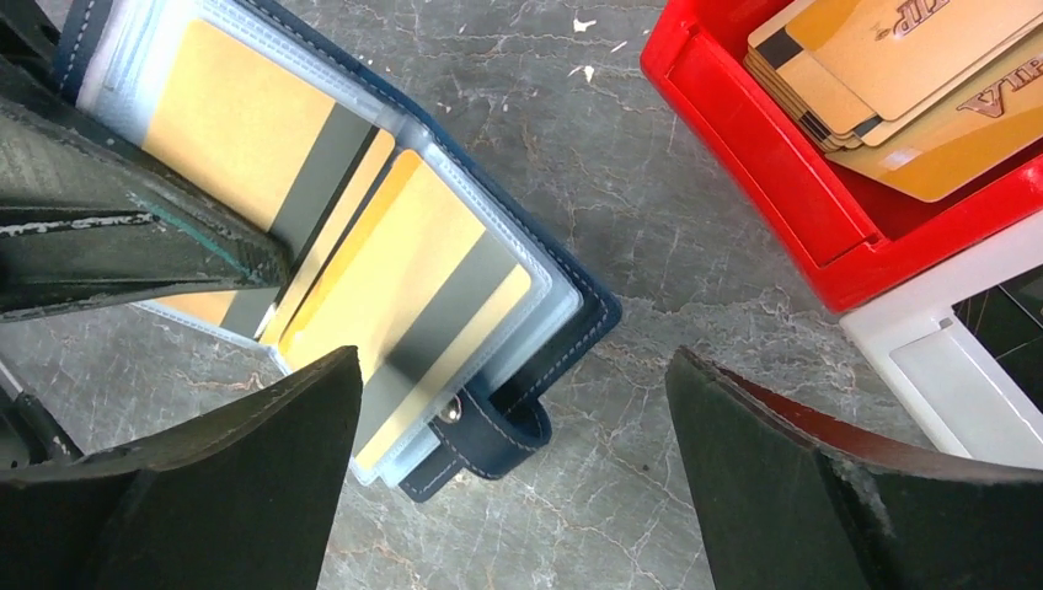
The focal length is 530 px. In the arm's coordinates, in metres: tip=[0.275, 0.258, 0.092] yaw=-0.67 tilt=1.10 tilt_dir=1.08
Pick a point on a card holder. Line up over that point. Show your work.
Card holder: at (497, 433)
Where the gripper would land: (513, 356)
Offset right in the image ~ -0.003 m
Offset up in the image ~ -0.022 m
Image right, in the arm's axes = (cos(yaw), sin(yaw)) = (cos(-0.67), sin(-0.67)) = (0.784, -0.621)
Image up, in the arm's axes = (-sin(yaw), cos(yaw)) = (0.621, 0.784)
Move = offset right * image right + offset up * image up = -0.003 * (0.784, -0.621) + (-0.022) * (0.621, 0.784) = (-0.016, -0.015) m
Goal = tip + move = (0.275, 0.258) + (-0.016, -0.015) = (0.259, 0.243) m
Length of the move = sqrt((-0.016)**2 + (-0.015)**2) = 0.022 m
Lined up already (within 0.02 m)? 0.022 >= 0.02, so no
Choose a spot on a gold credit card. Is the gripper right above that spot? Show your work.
Gold credit card: at (422, 283)
Where the gripper would land: (513, 356)
Offset right in the image ~ -0.022 m
Offset up in the image ~ 0.020 m
Image right, in the arm's axes = (cos(yaw), sin(yaw)) = (cos(-0.67), sin(-0.67)) = (0.784, -0.621)
Image up, in the arm's axes = (-sin(yaw), cos(yaw)) = (0.621, 0.784)
Move = offset right * image right + offset up * image up = -0.022 * (0.784, -0.621) + 0.020 * (0.621, 0.784) = (-0.005, 0.029) m
Goal = tip + move = (0.275, 0.258) + (-0.005, 0.029) = (0.270, 0.287) m
Length of the move = sqrt((-0.005)**2 + 0.029**2) = 0.029 m
Lined up (within 0.02 m)? 0.029 >= 0.02, so no
